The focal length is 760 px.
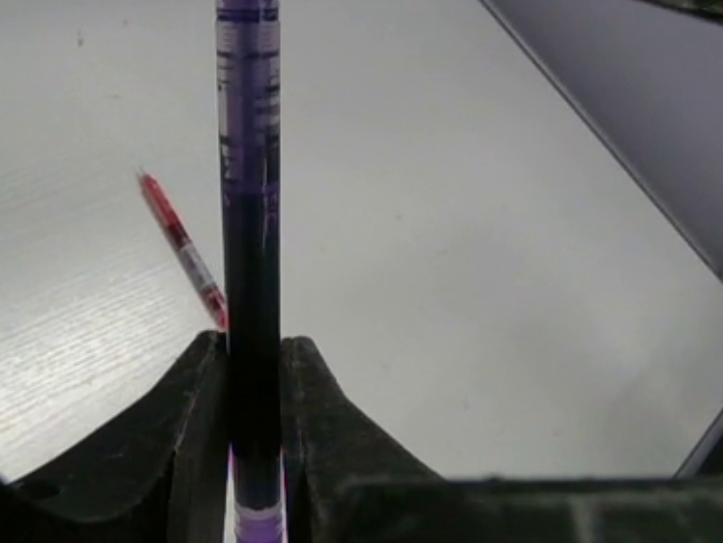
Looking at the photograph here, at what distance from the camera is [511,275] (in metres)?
0.623

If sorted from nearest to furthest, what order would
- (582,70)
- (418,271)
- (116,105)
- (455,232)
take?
(116,105) → (418,271) → (455,232) → (582,70)

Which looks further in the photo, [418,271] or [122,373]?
[418,271]

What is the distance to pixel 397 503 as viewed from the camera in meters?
0.033

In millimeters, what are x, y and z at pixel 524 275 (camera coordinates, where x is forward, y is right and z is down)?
(631, 131, 3)

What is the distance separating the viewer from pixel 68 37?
1.692 feet

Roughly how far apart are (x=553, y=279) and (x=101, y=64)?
1.302 feet

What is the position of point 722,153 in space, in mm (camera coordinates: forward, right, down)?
(789, 358, -118)

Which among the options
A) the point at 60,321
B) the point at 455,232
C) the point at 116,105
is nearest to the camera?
the point at 60,321

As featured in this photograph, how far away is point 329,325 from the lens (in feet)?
1.661

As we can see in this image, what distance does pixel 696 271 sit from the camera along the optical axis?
76.1 centimetres

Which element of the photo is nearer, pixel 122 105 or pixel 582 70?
pixel 122 105

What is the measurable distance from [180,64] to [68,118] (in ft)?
0.357

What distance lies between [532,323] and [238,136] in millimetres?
522

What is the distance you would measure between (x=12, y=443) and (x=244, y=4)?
334 millimetres

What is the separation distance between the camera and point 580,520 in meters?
0.034

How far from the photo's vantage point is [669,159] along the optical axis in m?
0.824

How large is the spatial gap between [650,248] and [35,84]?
1.839ft

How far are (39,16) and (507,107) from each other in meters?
0.433

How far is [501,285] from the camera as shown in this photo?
2.005 feet

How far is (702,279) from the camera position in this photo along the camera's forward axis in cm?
76.1

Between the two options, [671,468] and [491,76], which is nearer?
[671,468]

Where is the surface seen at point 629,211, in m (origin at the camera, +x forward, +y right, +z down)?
(0.757, 0.256, -0.058)
